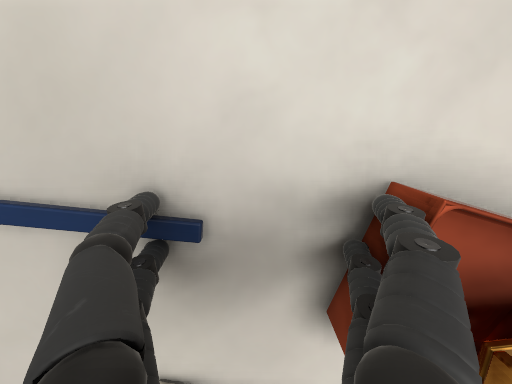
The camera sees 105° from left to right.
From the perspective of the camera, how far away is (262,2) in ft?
0.34

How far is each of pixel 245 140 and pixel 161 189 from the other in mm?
66

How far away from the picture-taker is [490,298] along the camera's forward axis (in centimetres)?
16.3

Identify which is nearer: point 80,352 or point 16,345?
point 80,352

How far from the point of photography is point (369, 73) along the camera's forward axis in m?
0.12

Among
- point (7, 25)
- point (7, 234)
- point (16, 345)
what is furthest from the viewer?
point (16, 345)

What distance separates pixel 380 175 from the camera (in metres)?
0.13

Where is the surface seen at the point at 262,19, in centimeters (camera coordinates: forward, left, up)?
(10.7, -0.4, 9.5)

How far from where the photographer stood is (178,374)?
18.7 cm

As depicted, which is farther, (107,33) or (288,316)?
(288,316)

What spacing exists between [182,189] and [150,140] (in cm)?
3.7

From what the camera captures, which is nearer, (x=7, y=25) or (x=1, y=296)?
(x=7, y=25)

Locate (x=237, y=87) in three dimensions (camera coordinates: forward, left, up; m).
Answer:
(0.116, 0.011, 0.062)

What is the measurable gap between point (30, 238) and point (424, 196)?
26.2cm

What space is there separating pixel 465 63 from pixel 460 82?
10mm

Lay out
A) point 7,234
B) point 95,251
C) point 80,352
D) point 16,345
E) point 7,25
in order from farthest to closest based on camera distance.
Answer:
point 16,345, point 7,234, point 7,25, point 95,251, point 80,352

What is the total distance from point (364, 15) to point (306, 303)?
200mm

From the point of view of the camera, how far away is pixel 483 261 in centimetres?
15.2

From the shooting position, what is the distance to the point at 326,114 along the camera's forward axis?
0.400 feet

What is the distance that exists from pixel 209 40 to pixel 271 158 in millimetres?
75

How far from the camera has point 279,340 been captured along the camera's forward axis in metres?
0.18

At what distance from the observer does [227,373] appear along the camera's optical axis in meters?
0.19

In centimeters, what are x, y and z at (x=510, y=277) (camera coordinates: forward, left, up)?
(15.7, -20.5, -6.9)
